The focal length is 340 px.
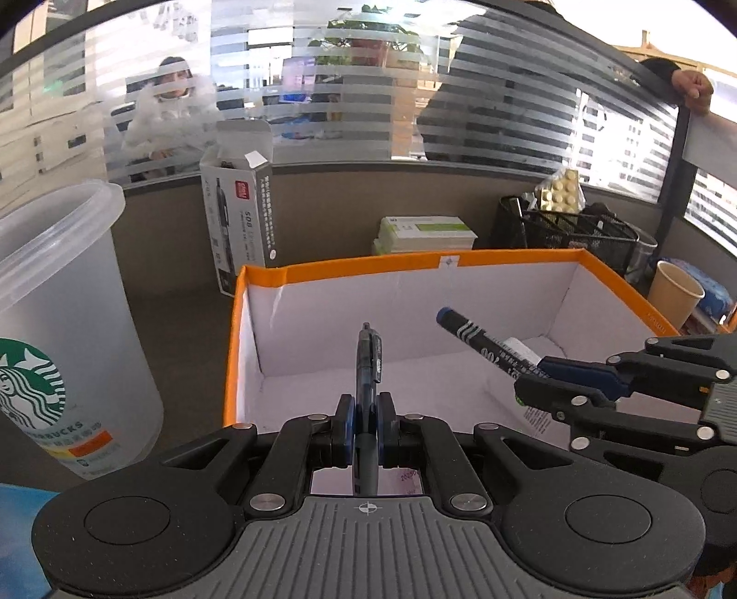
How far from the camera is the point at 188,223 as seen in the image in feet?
1.054

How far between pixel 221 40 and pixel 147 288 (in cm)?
29.1

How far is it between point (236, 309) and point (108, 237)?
0.299ft

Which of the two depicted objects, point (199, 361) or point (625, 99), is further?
point (625, 99)

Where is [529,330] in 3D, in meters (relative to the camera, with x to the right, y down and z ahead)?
(0.157, 0.011, 0.313)

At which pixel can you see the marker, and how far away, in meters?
[483,340], 0.202 meters

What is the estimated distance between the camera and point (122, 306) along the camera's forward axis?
0.174 m

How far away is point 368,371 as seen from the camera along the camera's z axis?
140mm

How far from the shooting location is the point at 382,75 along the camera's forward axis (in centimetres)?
28.0

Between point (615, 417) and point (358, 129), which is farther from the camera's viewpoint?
point (358, 129)

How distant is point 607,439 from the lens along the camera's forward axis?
0.104 metres

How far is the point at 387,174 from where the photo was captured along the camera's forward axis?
13.52 inches

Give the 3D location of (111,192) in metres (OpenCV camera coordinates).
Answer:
(-0.145, -0.071, 0.143)

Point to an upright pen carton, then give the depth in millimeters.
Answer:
[242,231], 288 millimeters

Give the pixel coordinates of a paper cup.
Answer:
(677, 296)

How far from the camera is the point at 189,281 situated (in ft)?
1.186

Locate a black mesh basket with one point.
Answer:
(566, 232)

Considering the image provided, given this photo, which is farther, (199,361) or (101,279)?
(199,361)

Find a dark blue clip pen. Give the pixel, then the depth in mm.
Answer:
(366, 363), 143 mm

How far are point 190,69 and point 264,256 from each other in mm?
211

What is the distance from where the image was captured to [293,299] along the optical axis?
0.226 metres

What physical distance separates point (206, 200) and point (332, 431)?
0.281m
